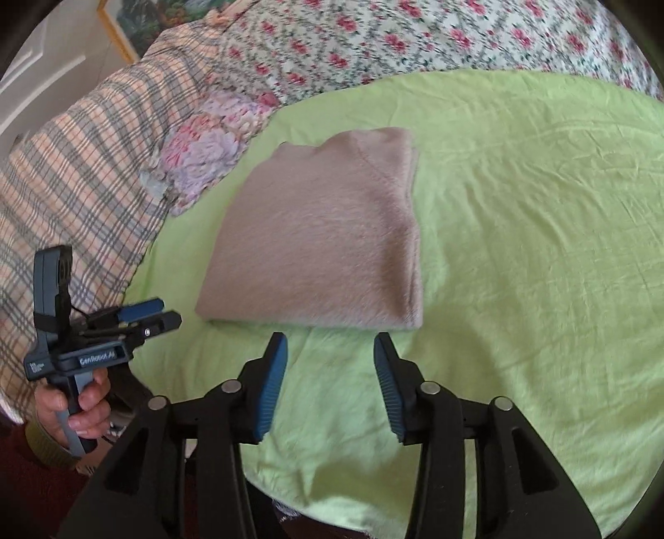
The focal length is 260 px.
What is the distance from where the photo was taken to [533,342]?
0.126 metres

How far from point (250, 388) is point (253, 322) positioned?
158 mm

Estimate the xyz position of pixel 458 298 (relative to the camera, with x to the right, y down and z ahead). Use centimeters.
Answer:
(9.7, 1.7, 17.6)

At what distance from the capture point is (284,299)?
20.0 cm

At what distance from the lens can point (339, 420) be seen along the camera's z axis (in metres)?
0.156

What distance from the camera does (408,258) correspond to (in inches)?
7.01

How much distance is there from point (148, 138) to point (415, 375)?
0.768m

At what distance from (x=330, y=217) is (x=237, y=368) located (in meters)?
0.157

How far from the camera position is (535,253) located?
0.527 ft

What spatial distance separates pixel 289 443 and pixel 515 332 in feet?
0.587

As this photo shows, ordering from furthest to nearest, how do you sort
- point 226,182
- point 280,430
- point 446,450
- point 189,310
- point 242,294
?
point 226,182 > point 189,310 > point 242,294 > point 280,430 > point 446,450

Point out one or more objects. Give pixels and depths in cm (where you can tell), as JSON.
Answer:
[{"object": "rose-print floral cover", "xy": [413, 38]}, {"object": "plaid quilt", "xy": [74, 174]}, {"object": "smaller crumpled pastel floral cloth", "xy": [207, 153], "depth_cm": 54.6}, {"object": "lime-green sheet", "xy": [540, 228], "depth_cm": 16.7}, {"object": "fuzzy beige garment", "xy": [320, 233], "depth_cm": 21.8}]

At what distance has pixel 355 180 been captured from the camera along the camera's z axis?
23.2 cm

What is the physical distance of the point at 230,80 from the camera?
1.815 ft

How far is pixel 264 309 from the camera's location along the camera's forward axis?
203 millimetres

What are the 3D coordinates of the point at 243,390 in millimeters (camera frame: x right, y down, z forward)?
(-29, 38, 76)

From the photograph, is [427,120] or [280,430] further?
[427,120]

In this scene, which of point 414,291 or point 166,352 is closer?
point 414,291
